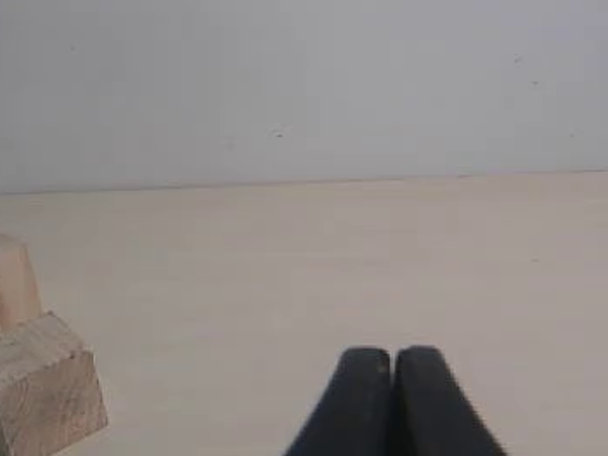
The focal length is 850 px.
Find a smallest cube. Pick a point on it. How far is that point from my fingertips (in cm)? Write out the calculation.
Where the fingertips would meet: pixel (383, 398), depth ≈ 12.0 cm
Smallest cube: pixel (33, 384), depth ≈ 41.5 cm
Ahead = object depth − fingertip depth = 41.5 − 12.0 = 29.5 cm
Right of the fingertips ≈ -17.0 cm
Down from the fingertips ≈ 7.0 cm
Straight-line distance = √(ahead² + right² + down²) = √(29.5² + (-17.0)² + 7.0²) = 34.8 cm
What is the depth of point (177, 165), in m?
0.716
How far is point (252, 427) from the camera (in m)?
0.444
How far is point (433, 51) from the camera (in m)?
0.668
